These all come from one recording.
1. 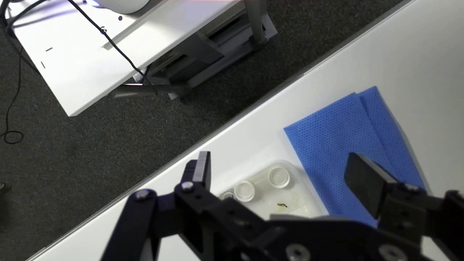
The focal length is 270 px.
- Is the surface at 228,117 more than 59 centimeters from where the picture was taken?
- Yes.
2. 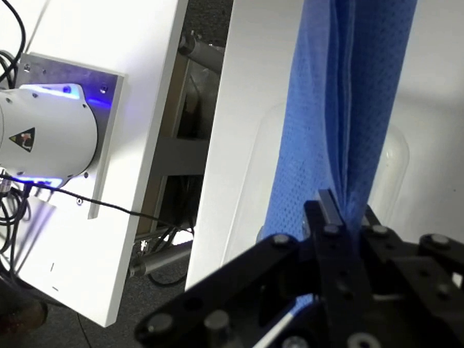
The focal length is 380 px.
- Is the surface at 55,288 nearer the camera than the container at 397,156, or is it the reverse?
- The container at 397,156.
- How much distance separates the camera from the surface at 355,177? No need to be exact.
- Approx. 15 centimeters.
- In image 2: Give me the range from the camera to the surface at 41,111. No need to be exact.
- Approx. 56 centimeters.
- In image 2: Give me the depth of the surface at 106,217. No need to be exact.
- Approx. 64 centimeters.
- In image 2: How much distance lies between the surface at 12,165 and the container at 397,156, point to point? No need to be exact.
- Approx. 51 centimeters.
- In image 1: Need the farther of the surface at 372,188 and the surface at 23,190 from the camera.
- The surface at 23,190.
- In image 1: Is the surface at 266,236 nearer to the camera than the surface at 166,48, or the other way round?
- The surface at 266,236.
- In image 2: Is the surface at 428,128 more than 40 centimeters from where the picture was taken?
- No.
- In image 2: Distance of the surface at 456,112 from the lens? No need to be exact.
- Approx. 27 centimeters.
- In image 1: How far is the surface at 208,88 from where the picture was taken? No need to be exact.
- Approx. 138 centimeters.
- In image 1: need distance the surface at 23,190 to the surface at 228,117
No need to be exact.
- Approx. 146 centimeters.
